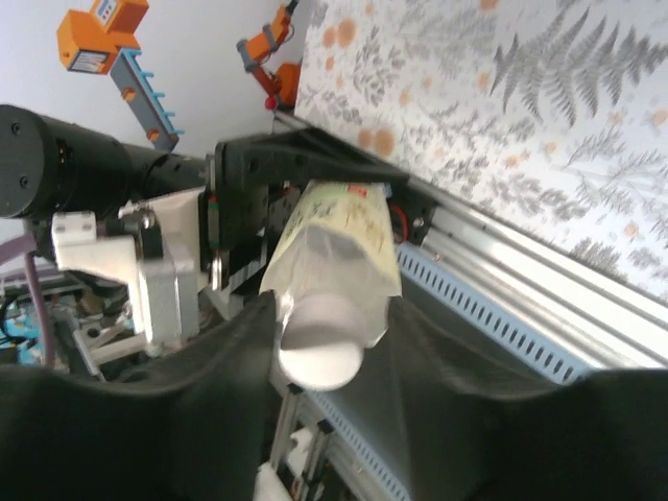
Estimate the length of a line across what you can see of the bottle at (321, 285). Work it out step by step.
Physical size: about 6.1 cm
Edge pixels: (261, 285), (400, 285)
Apparent size = 400 - 261 = 139 px
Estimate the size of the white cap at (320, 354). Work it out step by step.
Physical size: about 3.4 cm
Edge pixels: (317, 389), (327, 294)
Apparent size = sqrt((327 - 317)^2 + (389 - 294)^2) = 96 px
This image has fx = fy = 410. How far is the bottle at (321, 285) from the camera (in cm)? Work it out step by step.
Depth = focal length * physical size / apparent size = 410 * 6.1 / 139 = 18.0 cm
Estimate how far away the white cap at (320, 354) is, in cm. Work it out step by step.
Depth = focal length * physical size / apparent size = 410 * 3.4 / 96 = 14.5 cm
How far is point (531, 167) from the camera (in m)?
0.426
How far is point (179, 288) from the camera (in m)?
0.183
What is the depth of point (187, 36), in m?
0.636
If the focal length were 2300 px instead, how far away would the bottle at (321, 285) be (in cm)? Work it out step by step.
Depth = focal length * physical size / apparent size = 2300 * 6.1 / 139 = 100.9 cm
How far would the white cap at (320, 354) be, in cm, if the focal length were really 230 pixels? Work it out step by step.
Depth = focal length * physical size / apparent size = 230 * 3.4 / 96 = 8.1 cm
